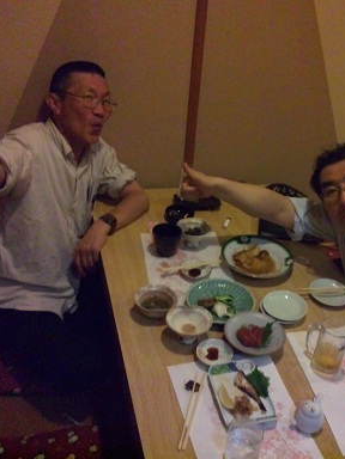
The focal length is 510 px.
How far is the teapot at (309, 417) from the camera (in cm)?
114.2
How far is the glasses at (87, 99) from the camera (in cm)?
156.4
